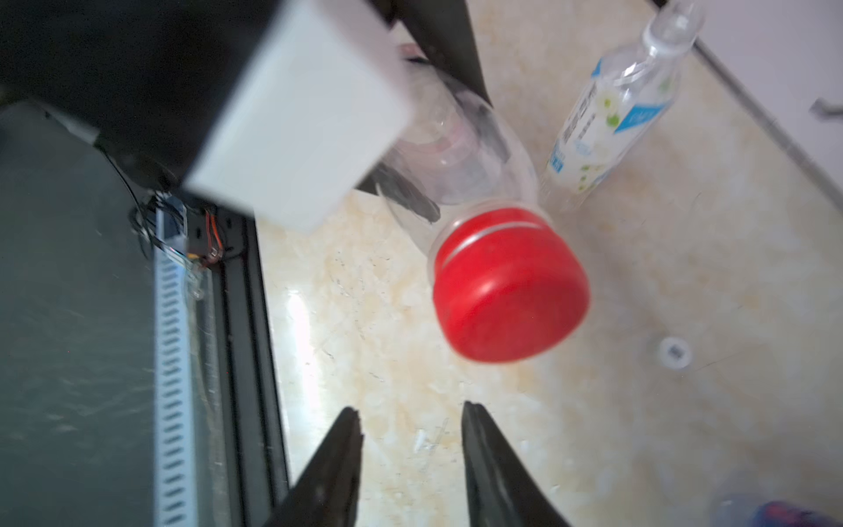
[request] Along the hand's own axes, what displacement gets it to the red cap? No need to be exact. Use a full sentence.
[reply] The hand-frame displacement from the fingertips to the red cap is 19 millimetres to the right, 58 millimetres up and 14 millimetres back.
